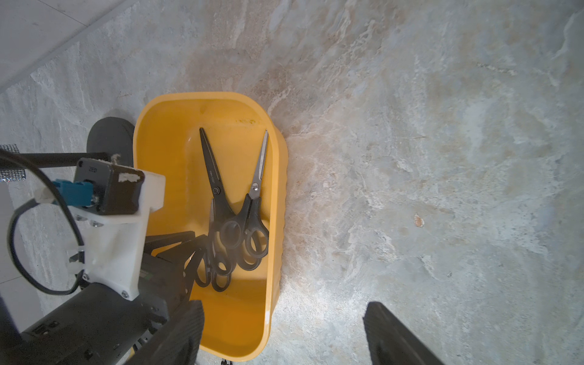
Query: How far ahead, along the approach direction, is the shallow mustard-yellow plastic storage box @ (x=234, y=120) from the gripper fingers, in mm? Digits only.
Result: 190
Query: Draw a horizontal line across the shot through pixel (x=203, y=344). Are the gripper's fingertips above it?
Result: yes
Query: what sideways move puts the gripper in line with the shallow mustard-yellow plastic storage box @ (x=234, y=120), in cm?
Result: 6.0 left
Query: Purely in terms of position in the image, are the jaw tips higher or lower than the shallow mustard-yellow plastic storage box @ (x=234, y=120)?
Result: lower
